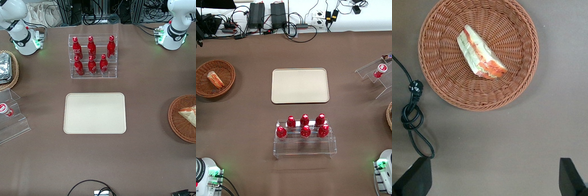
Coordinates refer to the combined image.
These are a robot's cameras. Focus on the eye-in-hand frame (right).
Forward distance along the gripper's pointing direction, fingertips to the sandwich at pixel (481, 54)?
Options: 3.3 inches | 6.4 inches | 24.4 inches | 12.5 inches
12.5 inches
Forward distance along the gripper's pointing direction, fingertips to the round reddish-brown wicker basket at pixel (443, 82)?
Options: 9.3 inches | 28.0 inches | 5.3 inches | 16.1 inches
16.1 inches
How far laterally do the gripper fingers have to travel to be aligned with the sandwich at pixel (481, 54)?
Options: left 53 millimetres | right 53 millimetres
left 53 millimetres
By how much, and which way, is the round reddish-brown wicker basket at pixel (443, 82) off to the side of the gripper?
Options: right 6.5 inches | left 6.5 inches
left 6.5 inches
